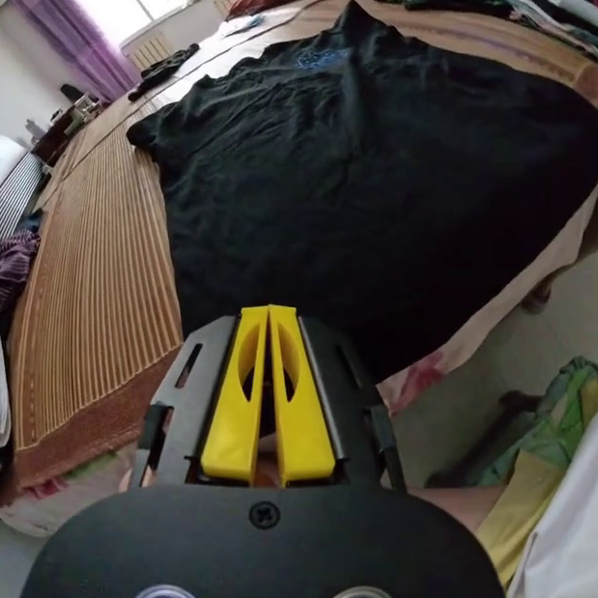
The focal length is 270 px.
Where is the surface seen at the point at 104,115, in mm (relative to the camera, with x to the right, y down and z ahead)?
(-1075, -1088, 1102)

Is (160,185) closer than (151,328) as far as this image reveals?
No

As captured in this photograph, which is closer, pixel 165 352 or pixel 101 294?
pixel 165 352

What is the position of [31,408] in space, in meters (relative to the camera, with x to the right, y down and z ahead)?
(-0.426, 0.177, 0.277)

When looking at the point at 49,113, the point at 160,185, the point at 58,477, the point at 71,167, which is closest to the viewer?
the point at 58,477

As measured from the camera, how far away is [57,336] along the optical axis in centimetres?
32.7

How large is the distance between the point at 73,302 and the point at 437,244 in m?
0.50

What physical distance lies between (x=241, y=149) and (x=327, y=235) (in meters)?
0.22

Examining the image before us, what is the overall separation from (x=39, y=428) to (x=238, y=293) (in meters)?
0.38

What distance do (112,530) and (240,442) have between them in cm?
3.9

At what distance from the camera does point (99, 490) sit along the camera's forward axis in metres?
0.23

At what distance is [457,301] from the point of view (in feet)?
0.71

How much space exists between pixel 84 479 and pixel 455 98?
685 millimetres

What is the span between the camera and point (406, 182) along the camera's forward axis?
0.789 ft

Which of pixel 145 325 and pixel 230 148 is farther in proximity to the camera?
pixel 230 148

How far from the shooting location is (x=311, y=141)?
0.30m

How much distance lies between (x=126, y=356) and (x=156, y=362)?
5.3cm

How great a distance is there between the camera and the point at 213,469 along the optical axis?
0.191 feet

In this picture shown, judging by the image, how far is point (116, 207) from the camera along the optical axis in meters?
0.44

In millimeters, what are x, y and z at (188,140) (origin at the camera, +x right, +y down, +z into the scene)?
(-188, -287, 415)

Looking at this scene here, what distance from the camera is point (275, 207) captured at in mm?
276

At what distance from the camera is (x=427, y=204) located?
22.7 cm

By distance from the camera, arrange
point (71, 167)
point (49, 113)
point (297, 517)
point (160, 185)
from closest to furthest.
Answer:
point (297, 517) < point (160, 185) < point (71, 167) < point (49, 113)
